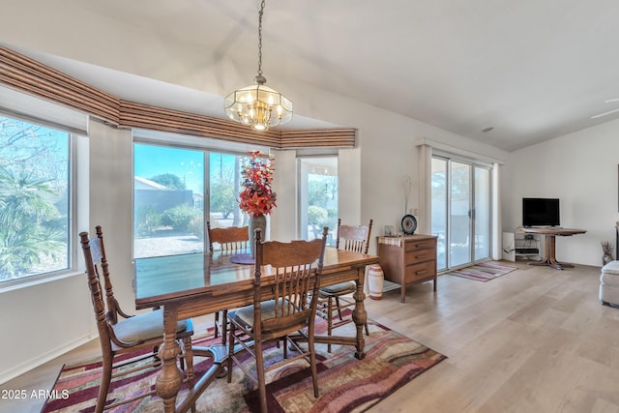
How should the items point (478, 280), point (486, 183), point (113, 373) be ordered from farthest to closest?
point (486, 183) → point (478, 280) → point (113, 373)

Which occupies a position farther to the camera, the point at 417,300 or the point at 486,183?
the point at 486,183

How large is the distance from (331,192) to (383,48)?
1795mm

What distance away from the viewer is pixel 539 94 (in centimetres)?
365

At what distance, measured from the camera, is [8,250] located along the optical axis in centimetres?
198

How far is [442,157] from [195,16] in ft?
13.8

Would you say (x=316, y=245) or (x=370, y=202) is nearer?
(x=316, y=245)

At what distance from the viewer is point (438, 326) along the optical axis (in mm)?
2646

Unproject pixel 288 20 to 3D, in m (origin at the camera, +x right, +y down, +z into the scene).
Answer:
(-0.16, -1.47, 2.08)

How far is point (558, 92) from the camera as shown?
11.9ft

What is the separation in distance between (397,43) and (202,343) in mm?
3220

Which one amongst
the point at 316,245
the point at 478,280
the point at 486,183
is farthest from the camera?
the point at 486,183

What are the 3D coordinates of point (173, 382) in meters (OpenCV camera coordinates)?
(-0.69, 0.89, 1.34)

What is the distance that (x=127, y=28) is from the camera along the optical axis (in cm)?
204

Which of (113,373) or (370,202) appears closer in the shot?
(113,373)

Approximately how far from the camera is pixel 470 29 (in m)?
2.32

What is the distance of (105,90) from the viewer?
2285 mm

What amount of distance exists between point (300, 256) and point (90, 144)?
7.34 ft

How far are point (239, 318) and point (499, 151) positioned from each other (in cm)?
659

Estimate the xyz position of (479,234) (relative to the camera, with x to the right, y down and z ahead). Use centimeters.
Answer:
(357, 59, 553)

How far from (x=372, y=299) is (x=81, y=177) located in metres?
3.39

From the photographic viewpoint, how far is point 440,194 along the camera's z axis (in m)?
4.65

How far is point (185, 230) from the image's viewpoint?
3.01 metres
